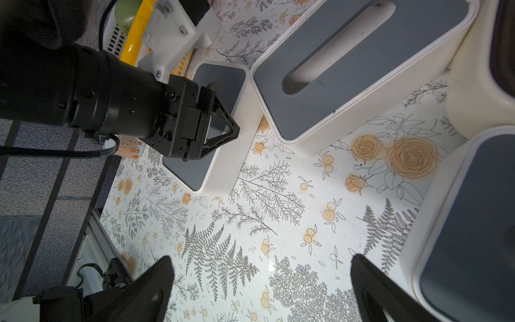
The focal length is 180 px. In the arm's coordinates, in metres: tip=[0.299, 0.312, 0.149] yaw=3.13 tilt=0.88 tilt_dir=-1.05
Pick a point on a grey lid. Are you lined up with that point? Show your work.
Grey lid: pixel (467, 277)
Spot straight below the gripper: (322, 238)
Gap right in the image ≈ 0.098 m
Gap up in the image ≈ -0.010 m
Image right, in the arm's axes = (cos(yaw), sin(yaw)) = (cos(3.13), sin(3.13)) = (-1.000, 0.012)
Image up, in the arm's axes = (-sin(yaw), cos(yaw)) = (-0.012, -1.000)
Move = gap right × image right + gap up × image up = 0.098 × (-1.000, 0.012) + (-0.010) × (-0.012, -1.000) = (-0.098, 0.011) m
Goal = tip + move = (0.299, 0.312) + (-0.098, 0.011) = (0.201, 0.323) m
Length of the move = √((-0.098)² + 0.011²) = 0.099 m
Lined up (within 0.02 m)? 0.099 ≥ 0.02, so no
